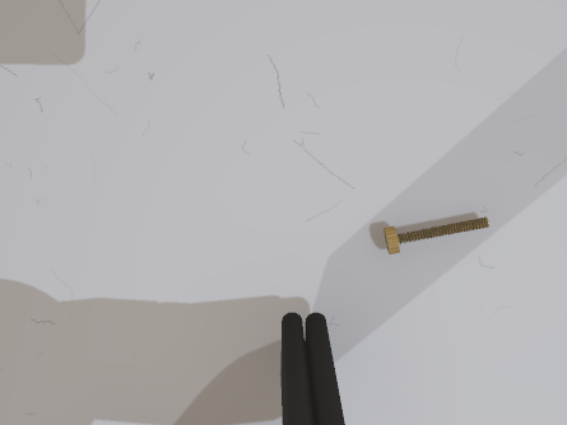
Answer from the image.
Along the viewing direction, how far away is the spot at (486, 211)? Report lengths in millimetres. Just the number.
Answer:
151
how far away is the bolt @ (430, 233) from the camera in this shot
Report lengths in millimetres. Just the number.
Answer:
148
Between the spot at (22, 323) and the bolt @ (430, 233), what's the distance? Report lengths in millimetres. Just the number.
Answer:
121
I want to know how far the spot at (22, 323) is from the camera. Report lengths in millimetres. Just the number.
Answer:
166
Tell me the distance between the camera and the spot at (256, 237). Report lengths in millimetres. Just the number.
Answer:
157
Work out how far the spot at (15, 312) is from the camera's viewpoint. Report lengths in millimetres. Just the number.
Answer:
166
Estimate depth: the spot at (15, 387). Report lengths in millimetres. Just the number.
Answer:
168
